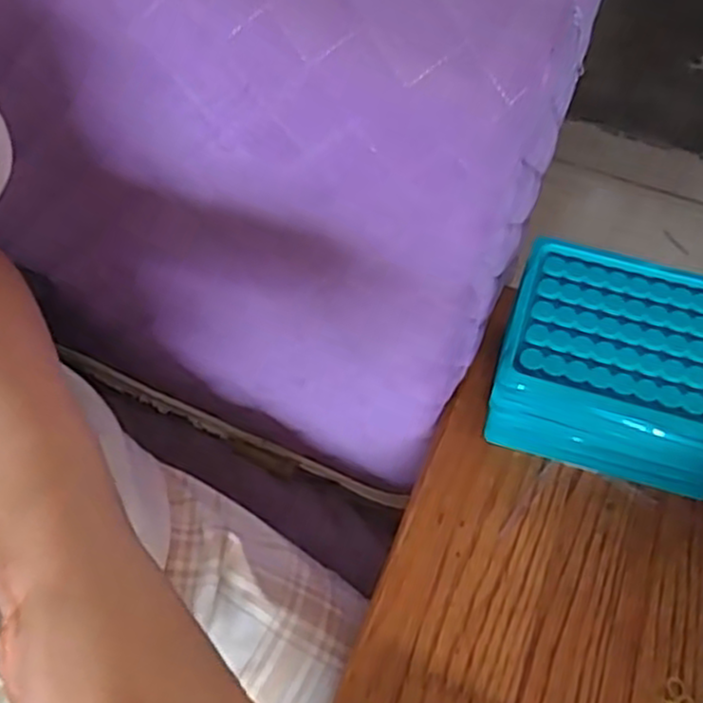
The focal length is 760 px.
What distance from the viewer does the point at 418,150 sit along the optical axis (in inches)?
12.80

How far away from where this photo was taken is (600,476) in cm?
44.3

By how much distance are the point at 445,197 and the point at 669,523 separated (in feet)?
0.774

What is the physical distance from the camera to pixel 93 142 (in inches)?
15.81

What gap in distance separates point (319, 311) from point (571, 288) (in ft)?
0.456

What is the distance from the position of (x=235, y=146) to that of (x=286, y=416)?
21.0 cm

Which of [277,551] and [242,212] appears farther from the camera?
[277,551]

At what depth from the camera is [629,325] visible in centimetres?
38.9

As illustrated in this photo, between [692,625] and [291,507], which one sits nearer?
[692,625]

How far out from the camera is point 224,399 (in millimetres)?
536

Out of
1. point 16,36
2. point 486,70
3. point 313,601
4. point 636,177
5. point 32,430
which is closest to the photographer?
point 32,430

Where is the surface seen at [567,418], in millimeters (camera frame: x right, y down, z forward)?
(112, 34, 391)

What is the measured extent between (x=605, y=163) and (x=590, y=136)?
0.188ft

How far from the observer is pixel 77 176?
1.383ft

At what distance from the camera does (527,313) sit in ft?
1.296

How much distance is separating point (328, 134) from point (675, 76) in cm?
125.8

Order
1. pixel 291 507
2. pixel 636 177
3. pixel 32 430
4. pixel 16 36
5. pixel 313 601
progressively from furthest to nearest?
pixel 636 177, pixel 291 507, pixel 313 601, pixel 16 36, pixel 32 430

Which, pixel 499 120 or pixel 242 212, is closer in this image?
pixel 499 120

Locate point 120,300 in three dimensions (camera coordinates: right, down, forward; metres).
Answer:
(-0.149, -0.034, 0.494)

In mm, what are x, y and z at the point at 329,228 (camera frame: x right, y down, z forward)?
(-11, -62, 376)

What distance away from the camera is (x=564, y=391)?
374 millimetres

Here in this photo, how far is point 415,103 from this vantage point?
31.2cm
